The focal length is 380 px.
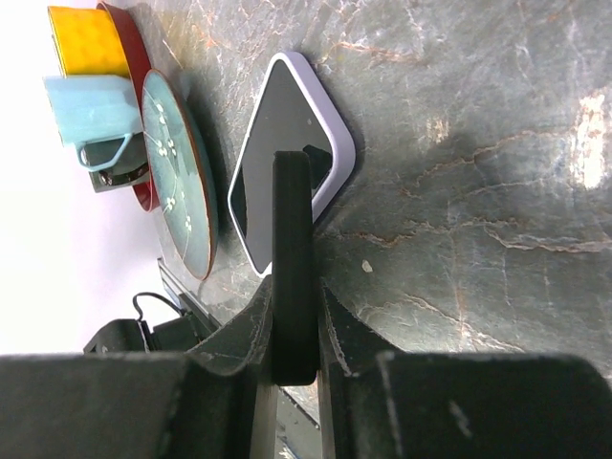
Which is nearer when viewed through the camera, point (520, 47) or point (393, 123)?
point (520, 47)

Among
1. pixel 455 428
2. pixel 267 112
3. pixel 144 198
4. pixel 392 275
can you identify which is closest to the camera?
pixel 455 428

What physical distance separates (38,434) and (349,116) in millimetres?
161

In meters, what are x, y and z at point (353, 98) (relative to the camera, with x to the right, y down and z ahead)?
(0.022, -0.058, 0.164)

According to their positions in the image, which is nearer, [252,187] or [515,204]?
[515,204]

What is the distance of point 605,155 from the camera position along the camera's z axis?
9.2 cm

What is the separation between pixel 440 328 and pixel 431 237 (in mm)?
39

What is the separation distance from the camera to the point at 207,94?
314 millimetres

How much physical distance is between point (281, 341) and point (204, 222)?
0.304 meters

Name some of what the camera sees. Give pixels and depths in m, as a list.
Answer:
- table (478, 190): 0.124 m

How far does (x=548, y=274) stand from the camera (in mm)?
111

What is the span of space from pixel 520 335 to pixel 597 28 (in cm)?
9.1

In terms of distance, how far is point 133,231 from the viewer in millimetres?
787

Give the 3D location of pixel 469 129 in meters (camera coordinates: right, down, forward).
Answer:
(0.054, -0.033, 0.122)

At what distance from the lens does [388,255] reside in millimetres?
171

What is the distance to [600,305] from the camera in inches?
4.00

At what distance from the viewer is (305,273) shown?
111 mm

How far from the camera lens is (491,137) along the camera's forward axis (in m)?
0.116
